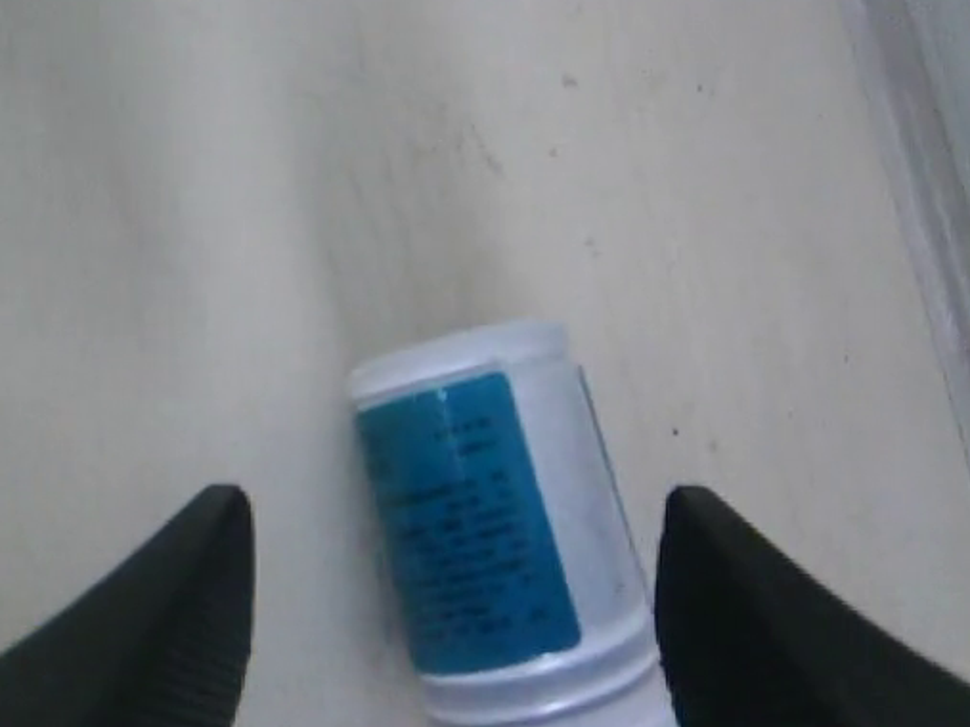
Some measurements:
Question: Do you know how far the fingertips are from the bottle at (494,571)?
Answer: 0.009 metres

